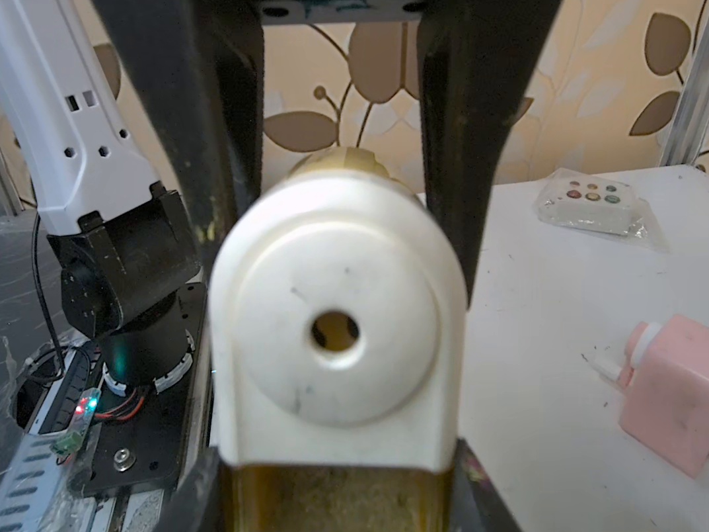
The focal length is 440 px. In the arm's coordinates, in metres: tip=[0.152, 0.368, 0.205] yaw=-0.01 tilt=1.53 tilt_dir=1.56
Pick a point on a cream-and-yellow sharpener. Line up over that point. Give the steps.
Cream-and-yellow sharpener: pixel (338, 279)
Spot straight below the gripper: (341, 478)
Gap right in the picture ≈ 0.001 m
Gap up in the picture ≈ 0.003 m
Picture right, in the arm's axes = (cos(yaw), sin(yaw)) = (cos(-0.01), sin(-0.01)) = (1.000, -0.010)
Picture up, in the arm's axes = (-sin(yaw), cos(yaw)) = (0.010, 1.000)
Move = gap right × picture right + gap up × picture up = 0.001 × (1.000, -0.010) + 0.003 × (0.010, 1.000) = (0.001, 0.003) m
Target = tip + move = (0.152, 0.368) + (0.001, 0.003) = (0.153, 0.371) m
Distance to move = √(0.001² + 0.003²) = 0.003 m
Lined up already (within 0.02 m)? 0.003 < 0.02, so yes
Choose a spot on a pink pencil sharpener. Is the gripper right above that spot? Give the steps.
Pink pencil sharpener: pixel (704, 387)
Spot straight below the gripper: (341, 478)
Gap right in the picture ≈ 0.218 m
Gap up in the picture ≈ 0.136 m
Picture right, in the arm's axes = (cos(yaw), sin(yaw)) = (cos(-0.01), sin(-0.01)) = (1.000, -0.010)
Picture up, in the arm's axes = (-sin(yaw), cos(yaw)) = (0.010, 1.000)
Move = gap right × picture right + gap up × picture up = 0.218 × (1.000, -0.010) + 0.136 × (0.010, 1.000) = (0.219, 0.134) m
Target = tip + move = (0.152, 0.368) + (0.219, 0.134) = (0.371, 0.502) m
Distance to move = √(0.219² + 0.134²) = 0.257 m
Lined up (within 0.02 m)? 0.257 ≥ 0.02, so no
